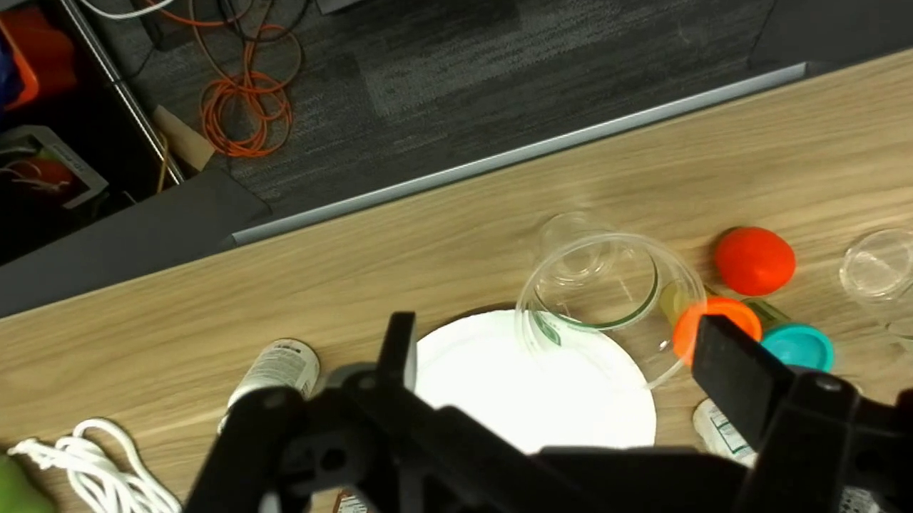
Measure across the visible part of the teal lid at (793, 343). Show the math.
Real size ≈ 4.7 cm
Edges: (762, 338), (833, 351)
Size in pixels = √((833 - 762)² + (351 - 338)²) = 72 px
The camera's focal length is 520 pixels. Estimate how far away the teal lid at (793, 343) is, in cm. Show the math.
Depth = focal length · real size / size in pixels = 520 · 4.7 / 72 = 33.9 cm
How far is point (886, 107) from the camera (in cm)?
32.4
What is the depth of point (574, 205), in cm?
35.4
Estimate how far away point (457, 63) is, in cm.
133.8
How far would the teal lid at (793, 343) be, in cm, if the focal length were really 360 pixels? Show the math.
Depth = focal length · real size / size in pixels = 360 · 4.7 / 72 = 23.5 cm
